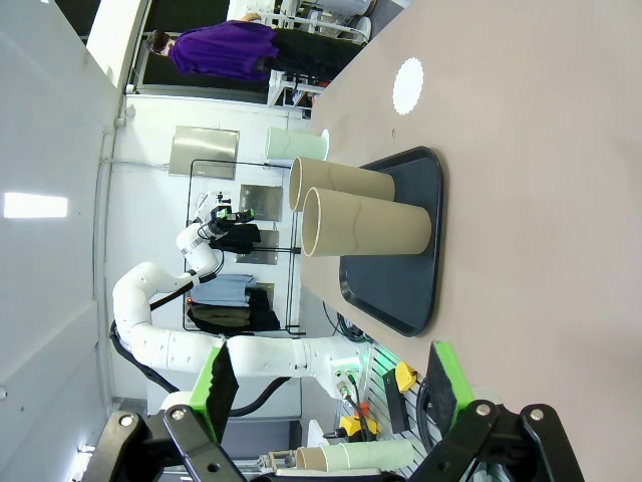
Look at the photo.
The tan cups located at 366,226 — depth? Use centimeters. 43.4 centimeters
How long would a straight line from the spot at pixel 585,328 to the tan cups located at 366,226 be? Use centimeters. 27.0 centimeters
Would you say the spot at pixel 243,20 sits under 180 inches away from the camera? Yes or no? yes
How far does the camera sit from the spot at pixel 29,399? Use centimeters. 191.7 centimeters
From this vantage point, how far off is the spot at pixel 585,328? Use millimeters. 237 millimeters
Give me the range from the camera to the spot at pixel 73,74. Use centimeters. 234.2 centimeters
